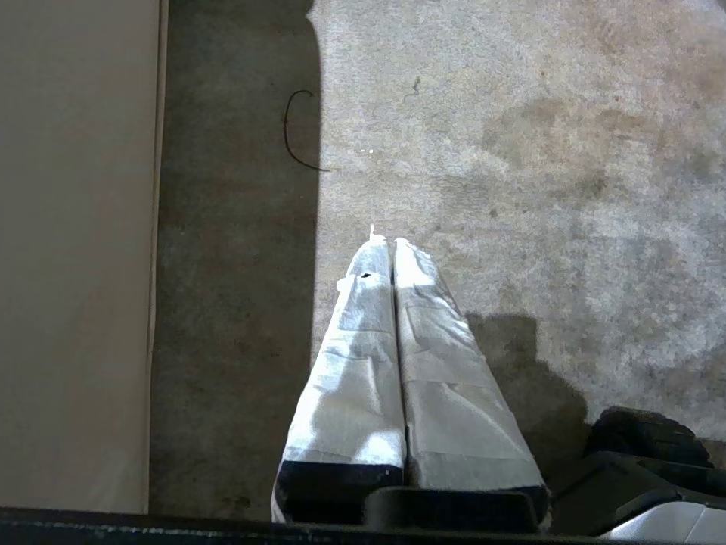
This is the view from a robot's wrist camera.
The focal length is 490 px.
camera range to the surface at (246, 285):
54.9 cm
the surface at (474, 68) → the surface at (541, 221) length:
18.8 cm
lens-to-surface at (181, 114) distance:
53.8 cm
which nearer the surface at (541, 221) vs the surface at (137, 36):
the surface at (137, 36)
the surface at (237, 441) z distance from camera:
55.4 cm
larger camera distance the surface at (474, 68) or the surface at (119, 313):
the surface at (474, 68)
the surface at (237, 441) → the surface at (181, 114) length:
37.4 cm
